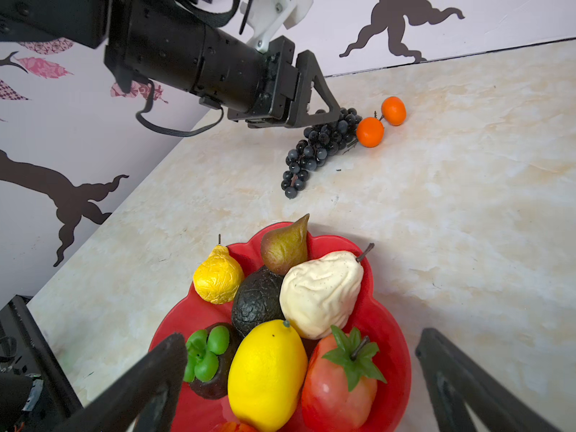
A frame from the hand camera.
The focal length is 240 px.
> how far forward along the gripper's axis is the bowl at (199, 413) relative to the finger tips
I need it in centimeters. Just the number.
7
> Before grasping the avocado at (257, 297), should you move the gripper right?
No.
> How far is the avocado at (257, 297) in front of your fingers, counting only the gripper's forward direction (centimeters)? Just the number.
12
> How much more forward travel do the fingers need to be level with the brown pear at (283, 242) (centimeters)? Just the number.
15
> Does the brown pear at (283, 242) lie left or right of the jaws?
left
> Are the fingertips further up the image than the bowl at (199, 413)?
Yes.
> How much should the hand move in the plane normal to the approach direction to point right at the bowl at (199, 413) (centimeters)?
left by 10, then down by 19
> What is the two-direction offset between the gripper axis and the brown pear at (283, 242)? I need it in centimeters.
left by 2, then down by 5
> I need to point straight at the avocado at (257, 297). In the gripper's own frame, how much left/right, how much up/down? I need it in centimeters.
left by 5, then down by 10
